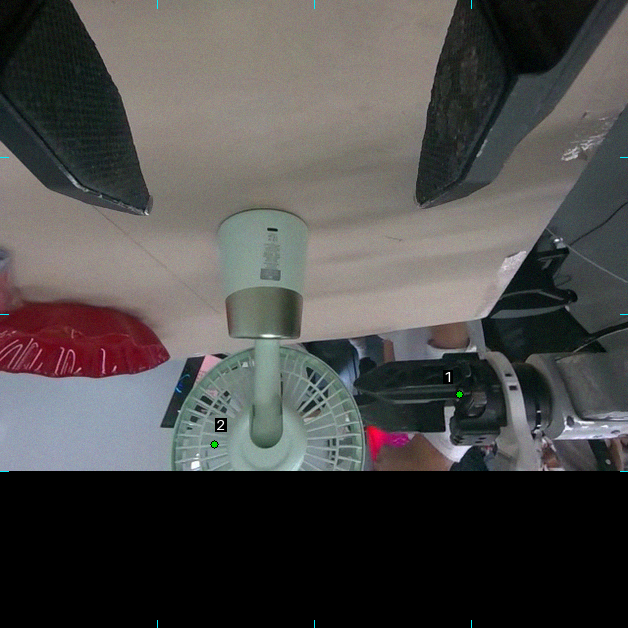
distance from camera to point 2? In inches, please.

Looks like 10.6 inches.

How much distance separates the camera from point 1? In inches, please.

Point 1 sits about 9.9 inches away.

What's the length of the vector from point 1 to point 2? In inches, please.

I'd say 6.7 inches.

